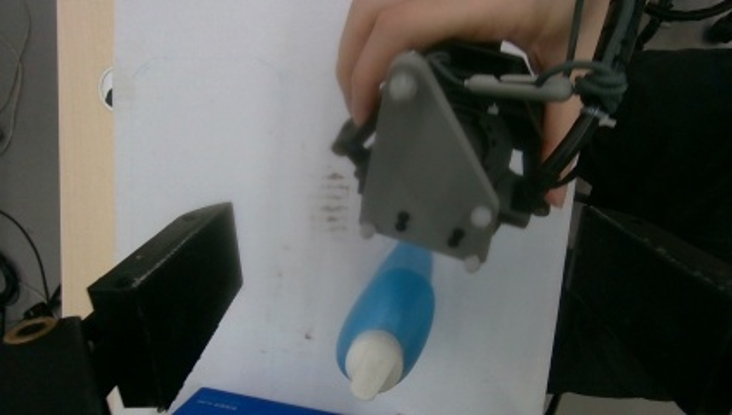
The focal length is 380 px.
How far back from the lens is pixel [446, 301]? Tell me briefly.
39.1 centimeters, roughly.
Range to pixel [315, 73]? Tell me briefly.
Maybe 38.7 centimeters.
What's the range from the camera to pixel [306, 97]? Tell me briefly.
Approximately 39.1 centimeters.
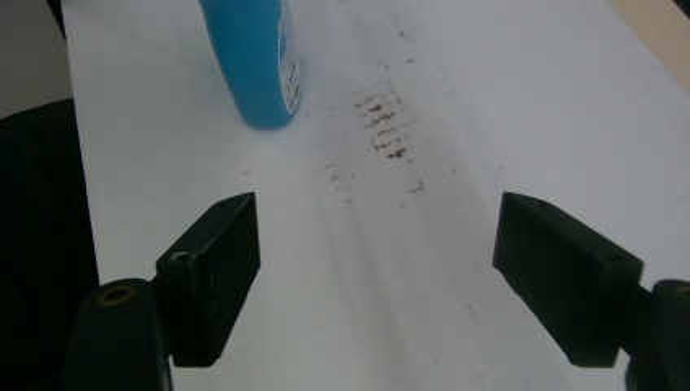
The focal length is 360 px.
How far back from the lens is pixel [563, 52]? Tell me briefly.
32.4 centimeters, roughly.
Range to pixel [578, 103]? Tell me briefly.
Maybe 30.4 centimeters.
What's the range from the camera to pixel [433, 193]? Tell me briefly.
Approximately 27.3 centimeters.
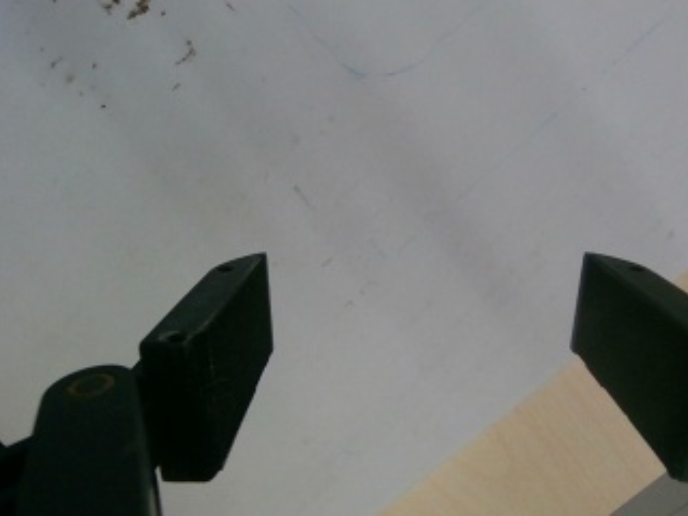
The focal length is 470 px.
How far back from the lens is pixel [7, 201]? Tell me briefly.
27.4 centimeters, roughly.
Range to pixel [259, 293]? Tell me briefly.
Maybe 10.5 centimeters.
What's the range from the camera to pixel [454, 179]? Tell me briefly.
Approximately 25.9 centimeters.
